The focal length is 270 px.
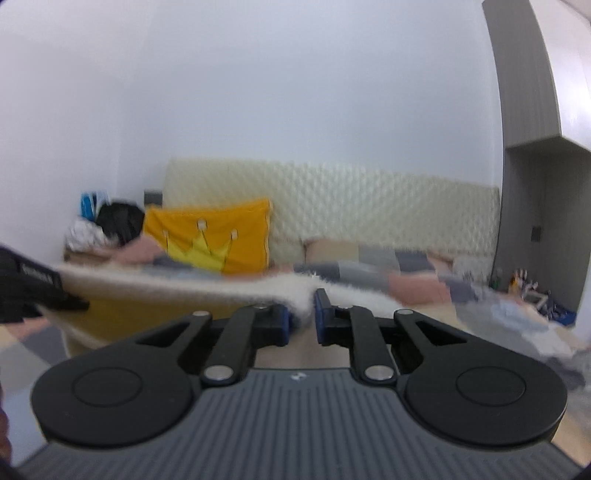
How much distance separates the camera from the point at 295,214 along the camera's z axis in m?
1.263

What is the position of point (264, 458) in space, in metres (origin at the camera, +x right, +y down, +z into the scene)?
(-0.006, 0.039, 0.033)

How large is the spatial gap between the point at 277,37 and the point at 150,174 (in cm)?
109.8

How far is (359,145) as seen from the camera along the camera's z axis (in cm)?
130.4

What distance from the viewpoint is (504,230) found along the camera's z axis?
46.49 inches

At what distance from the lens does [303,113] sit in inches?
51.99

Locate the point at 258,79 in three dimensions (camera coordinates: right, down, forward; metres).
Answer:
(-0.232, -0.806, 1.326)

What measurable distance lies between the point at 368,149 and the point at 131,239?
4.230 ft

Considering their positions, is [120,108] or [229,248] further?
[120,108]

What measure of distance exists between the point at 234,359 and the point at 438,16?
1.939 meters

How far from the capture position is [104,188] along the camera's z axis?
4.429 feet

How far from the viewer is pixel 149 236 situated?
3.492 feet

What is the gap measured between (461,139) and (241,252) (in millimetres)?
1265

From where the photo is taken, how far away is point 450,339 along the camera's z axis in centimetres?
7.0

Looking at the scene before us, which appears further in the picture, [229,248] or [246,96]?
[246,96]

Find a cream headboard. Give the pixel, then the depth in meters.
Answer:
(369, 207), 1.235 meters

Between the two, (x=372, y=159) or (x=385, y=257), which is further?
(x=372, y=159)

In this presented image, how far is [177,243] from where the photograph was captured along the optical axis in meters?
1.125
